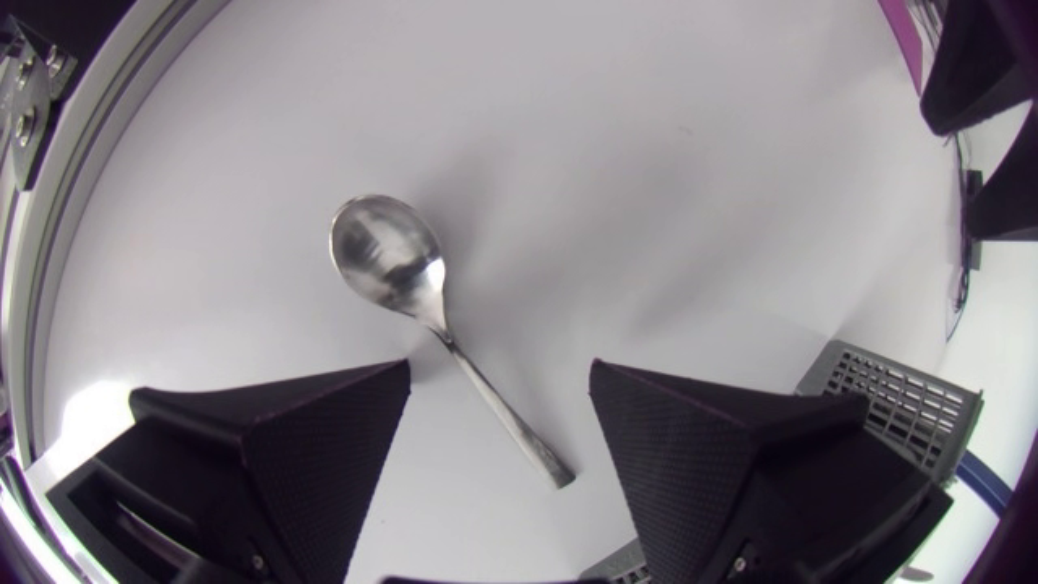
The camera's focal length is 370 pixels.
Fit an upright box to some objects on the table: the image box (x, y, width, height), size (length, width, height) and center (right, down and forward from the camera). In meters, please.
- silver metal spoon: [329, 195, 247, 293], [0.106, 0.026, 0.015], [-0.015, 0.016, 0.109] m

